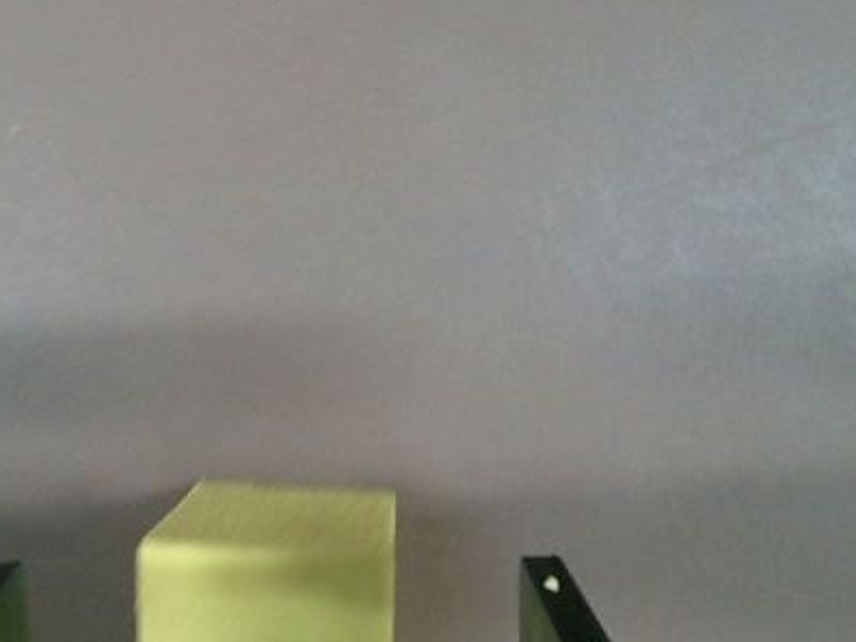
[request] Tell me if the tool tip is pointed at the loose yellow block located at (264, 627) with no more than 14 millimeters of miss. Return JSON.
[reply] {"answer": false}
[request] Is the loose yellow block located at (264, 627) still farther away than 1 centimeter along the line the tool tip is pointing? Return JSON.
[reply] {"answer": true}
